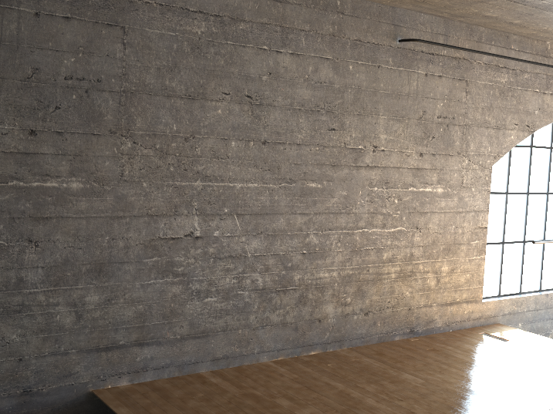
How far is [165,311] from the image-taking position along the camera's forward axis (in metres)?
4.12

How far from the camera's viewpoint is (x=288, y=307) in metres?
4.68

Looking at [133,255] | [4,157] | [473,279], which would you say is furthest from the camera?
[473,279]

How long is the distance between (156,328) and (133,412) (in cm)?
59

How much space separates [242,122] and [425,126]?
5.60 ft

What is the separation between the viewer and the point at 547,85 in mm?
6213

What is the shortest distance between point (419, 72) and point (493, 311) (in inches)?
89.2

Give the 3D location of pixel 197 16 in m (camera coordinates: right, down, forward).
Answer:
(-0.48, -1.14, 4.00)

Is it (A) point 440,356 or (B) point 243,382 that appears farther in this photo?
(A) point 440,356

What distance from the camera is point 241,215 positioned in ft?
14.3

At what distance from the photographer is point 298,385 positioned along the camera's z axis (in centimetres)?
422

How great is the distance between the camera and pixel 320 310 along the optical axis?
486cm

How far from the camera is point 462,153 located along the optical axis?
5.60 m

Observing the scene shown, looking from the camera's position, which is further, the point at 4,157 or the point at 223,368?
the point at 223,368

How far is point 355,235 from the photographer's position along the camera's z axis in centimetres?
498

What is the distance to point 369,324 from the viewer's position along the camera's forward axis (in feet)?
17.0

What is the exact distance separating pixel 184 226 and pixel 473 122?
2.77m

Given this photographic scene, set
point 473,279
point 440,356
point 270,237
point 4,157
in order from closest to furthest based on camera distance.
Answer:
point 4,157 → point 270,237 → point 440,356 → point 473,279

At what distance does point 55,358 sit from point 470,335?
3375mm

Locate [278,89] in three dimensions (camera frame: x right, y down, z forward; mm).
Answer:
(10, -773, 4425)

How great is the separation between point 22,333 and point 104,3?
72.3 inches

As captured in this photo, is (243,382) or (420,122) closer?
(243,382)

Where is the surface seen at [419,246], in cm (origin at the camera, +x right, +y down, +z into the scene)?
(111, 30, 541)
